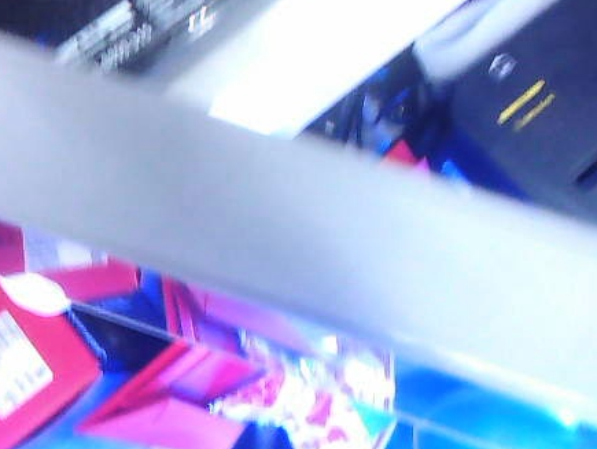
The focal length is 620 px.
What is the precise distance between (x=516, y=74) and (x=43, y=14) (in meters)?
0.512

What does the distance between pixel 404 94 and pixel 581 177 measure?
21.6 cm

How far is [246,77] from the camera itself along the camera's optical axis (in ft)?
1.246

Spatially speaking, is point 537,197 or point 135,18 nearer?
point 135,18

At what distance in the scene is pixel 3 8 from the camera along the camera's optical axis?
36.5 cm

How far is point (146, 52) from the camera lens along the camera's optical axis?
0.358m

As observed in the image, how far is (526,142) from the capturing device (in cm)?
66.5

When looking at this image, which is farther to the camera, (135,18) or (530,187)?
(530,187)

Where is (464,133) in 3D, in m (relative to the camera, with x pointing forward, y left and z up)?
(0.670, -0.182, 0.099)

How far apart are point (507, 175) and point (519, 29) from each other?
18.3 cm

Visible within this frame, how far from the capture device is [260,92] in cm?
39.1

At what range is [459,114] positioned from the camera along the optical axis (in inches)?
26.52

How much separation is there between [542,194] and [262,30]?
0.401 m

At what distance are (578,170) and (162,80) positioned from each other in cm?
48.5

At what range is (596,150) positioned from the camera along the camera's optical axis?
66.4 cm

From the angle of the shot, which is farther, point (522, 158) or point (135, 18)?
point (522, 158)

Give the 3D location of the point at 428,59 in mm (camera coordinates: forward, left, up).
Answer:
(701, -150, 189)

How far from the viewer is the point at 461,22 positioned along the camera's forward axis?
0.681 m

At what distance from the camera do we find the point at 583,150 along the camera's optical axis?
66.4 cm

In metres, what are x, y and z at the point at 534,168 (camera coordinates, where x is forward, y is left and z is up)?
(0.658, -0.253, 0.060)

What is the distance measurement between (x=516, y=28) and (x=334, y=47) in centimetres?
40.0
